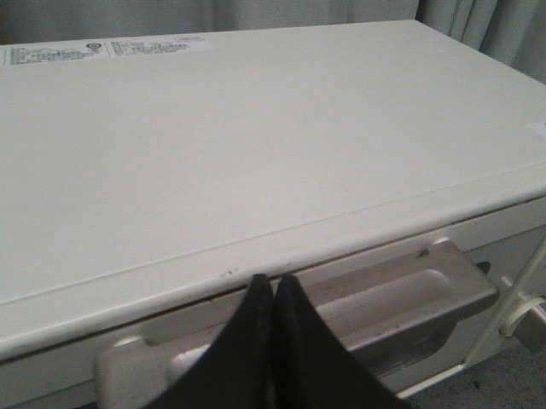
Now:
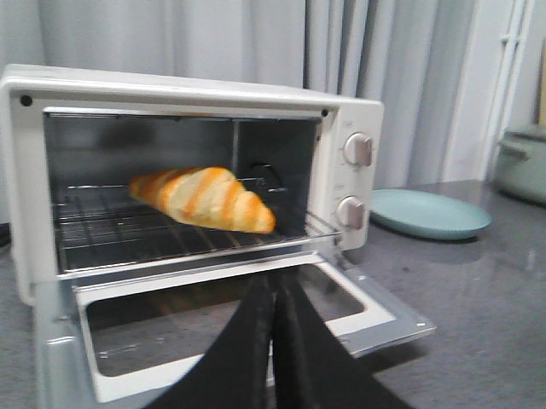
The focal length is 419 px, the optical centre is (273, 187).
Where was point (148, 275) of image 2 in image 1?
out of view
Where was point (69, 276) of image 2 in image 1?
out of view
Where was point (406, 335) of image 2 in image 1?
out of view
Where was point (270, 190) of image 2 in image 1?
hidden
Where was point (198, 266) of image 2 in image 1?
out of view
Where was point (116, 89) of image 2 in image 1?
[74, 326]
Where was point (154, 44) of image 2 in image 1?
out of view
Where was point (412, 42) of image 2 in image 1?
out of view
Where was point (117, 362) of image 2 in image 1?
out of view
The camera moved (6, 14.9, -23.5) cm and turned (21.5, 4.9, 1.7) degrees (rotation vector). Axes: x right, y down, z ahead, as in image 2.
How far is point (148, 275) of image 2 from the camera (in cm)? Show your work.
Same point in image 1: out of view, so can't triangulate
Depth by eye: about 38.0 cm
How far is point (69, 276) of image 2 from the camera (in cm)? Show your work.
Same point in image 1: out of view, so can't triangulate
Depth by eye: about 35.3 cm
